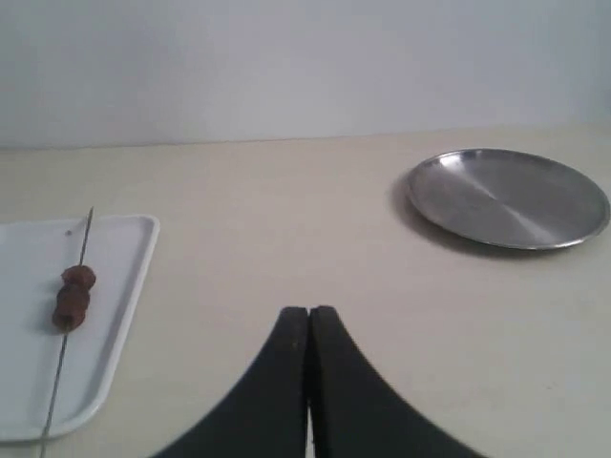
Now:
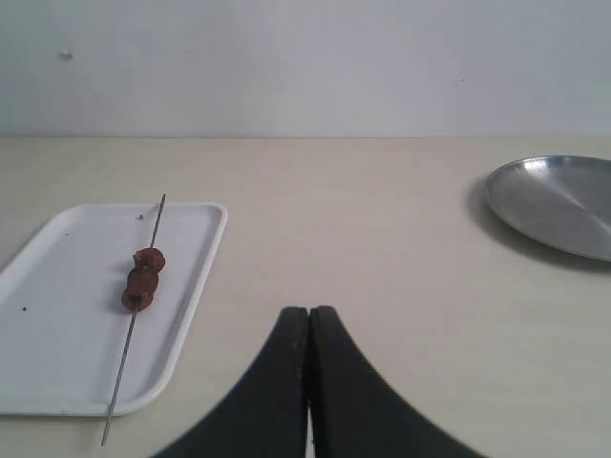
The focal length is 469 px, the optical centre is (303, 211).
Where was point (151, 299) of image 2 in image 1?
[83, 317]
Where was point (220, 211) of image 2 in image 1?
[151, 222]
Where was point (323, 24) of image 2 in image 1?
[247, 30]
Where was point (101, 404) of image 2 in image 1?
[35, 426]
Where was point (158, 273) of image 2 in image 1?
[89, 290]
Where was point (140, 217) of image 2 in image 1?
[68, 232]
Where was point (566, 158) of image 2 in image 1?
[478, 152]
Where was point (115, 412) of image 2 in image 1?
[50, 434]
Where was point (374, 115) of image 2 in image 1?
[303, 118]
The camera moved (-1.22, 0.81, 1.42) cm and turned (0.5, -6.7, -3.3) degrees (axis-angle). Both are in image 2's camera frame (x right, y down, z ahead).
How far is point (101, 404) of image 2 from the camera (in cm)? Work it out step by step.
In image 1: (35, 426)
Lens distortion: small
Corrected for the turn = (35, 426) rotated by (-0.5, 6.7, 3.3) degrees = (92, 405)
Parallax in x = 92 - 101 = -9 px, too small to triangulate
Depth by eye ≈ 31.9 cm
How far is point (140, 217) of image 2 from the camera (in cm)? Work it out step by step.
In image 1: (68, 232)
Lens distortion: small
Corrected for the turn = (68, 232) rotated by (-0.5, 6.7, 3.3) degrees = (132, 224)
Parallax in x = 132 - 140 = -8 px, too small to triangulate
Depth by eye ≈ 51.8 cm
